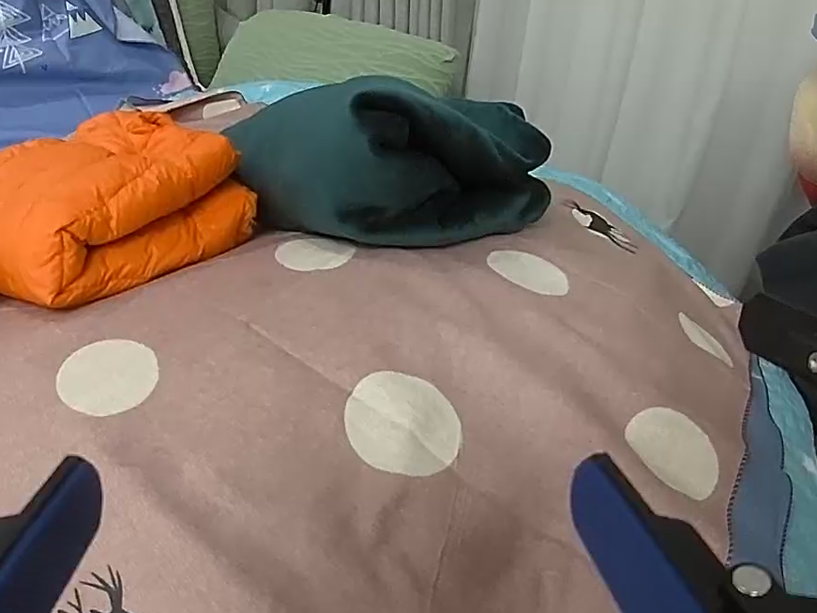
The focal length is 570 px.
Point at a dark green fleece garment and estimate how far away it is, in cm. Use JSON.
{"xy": [400, 173], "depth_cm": 42.4}
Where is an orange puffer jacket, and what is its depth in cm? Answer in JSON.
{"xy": [99, 206], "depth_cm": 40.8}
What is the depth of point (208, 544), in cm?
25.8
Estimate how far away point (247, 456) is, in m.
0.302
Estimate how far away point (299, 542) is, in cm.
26.2
